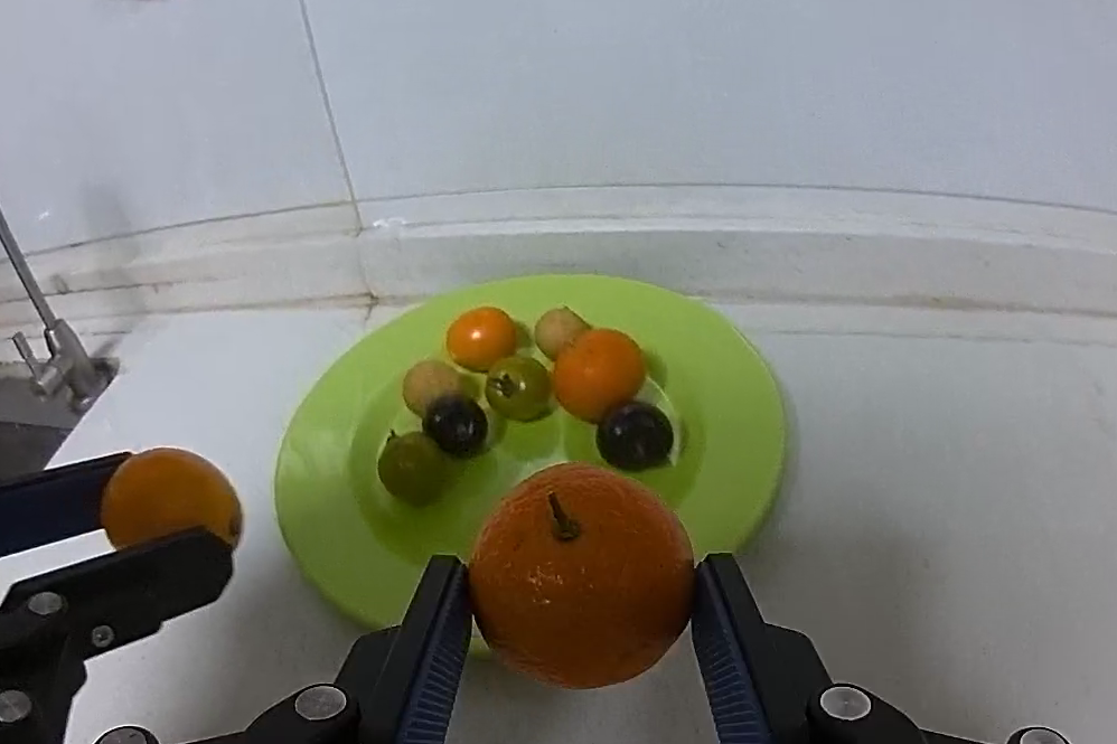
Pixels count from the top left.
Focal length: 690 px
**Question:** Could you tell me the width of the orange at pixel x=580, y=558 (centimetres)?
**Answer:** 3.7cm

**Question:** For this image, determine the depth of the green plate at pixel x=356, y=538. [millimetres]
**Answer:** 259mm

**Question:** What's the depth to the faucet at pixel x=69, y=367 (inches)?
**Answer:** 15.1in

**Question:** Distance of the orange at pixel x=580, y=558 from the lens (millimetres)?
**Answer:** 105mm

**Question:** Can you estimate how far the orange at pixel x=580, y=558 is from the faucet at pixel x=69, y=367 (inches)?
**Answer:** 17.8in

